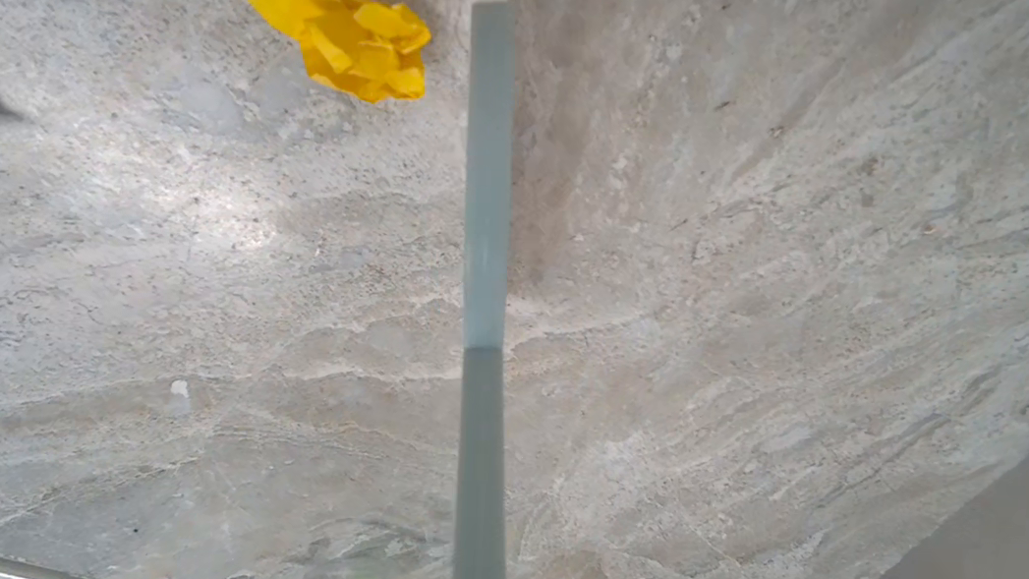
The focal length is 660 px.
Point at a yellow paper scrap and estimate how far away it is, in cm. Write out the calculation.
Position in the image: (364, 42)
Edges: (249, 1), (423, 68)
Size in pixels = sqrt((423 - 249)^2 + (68 - 1)^2) = 186 px
Actual size: about 4.7 cm
Depth = focal length * actual size / size in pixels = 660 * 4.7 / 186 = 16.7 cm
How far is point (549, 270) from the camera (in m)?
0.23
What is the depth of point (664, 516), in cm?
31.3
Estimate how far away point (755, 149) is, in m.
0.22
